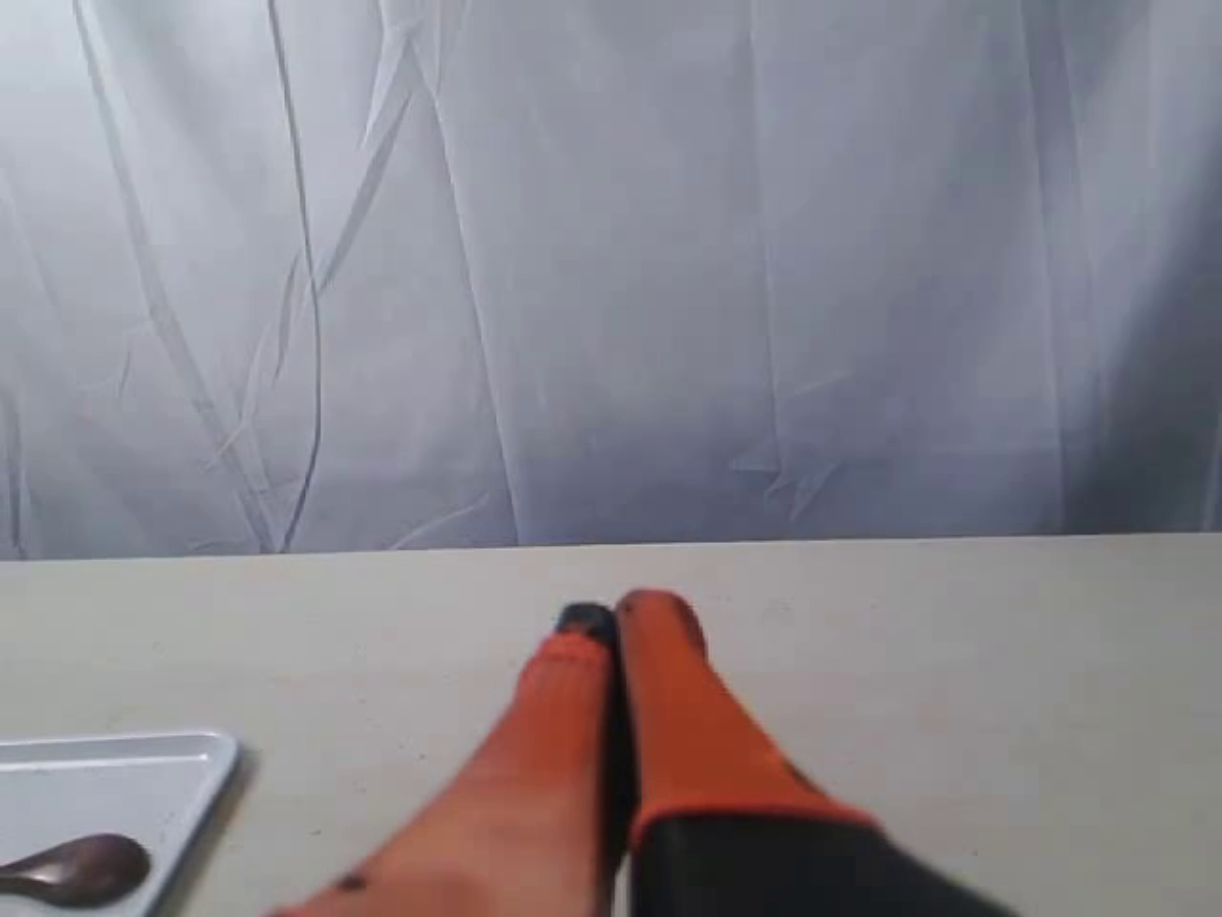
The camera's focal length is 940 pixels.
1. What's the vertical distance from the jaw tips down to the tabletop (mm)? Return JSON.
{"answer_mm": 279}
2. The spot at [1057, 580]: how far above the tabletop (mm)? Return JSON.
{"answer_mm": 0}
